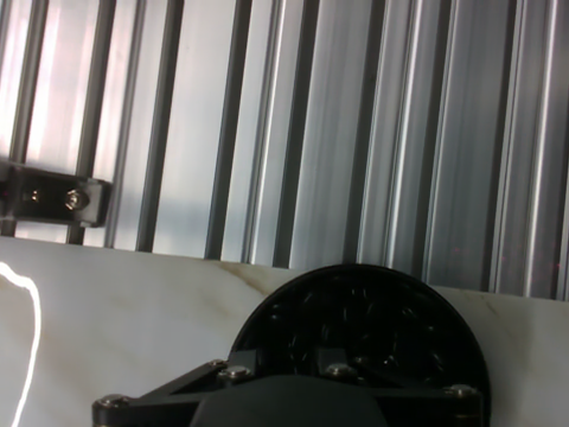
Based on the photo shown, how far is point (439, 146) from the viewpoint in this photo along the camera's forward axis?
313 millimetres

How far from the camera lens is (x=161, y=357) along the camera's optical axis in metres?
0.306

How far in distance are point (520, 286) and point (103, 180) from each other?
0.813 feet

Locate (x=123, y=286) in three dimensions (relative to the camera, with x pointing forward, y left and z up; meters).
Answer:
(0.308, 0.091, -0.041)

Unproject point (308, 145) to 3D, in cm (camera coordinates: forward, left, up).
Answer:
(31.4, -1.4, 4.0)

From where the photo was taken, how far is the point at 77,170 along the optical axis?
31.4cm

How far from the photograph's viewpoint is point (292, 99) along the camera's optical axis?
1.036 feet

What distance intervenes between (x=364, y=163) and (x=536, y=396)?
16.4 cm

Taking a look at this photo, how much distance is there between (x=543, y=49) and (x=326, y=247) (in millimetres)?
174

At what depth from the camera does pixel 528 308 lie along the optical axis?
0.304 m

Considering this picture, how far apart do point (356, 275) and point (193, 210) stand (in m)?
0.105

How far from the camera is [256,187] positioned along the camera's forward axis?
0.313 meters

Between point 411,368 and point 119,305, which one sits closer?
point 411,368

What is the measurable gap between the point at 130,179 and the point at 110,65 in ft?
0.224

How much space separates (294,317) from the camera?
0.266m

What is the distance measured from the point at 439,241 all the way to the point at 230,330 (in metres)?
0.131

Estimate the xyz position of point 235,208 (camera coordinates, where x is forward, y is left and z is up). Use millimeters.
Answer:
(313, 29, 3)

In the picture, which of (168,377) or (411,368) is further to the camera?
(168,377)

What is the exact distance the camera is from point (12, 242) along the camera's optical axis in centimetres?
31.0

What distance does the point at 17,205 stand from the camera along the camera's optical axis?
28.0 cm
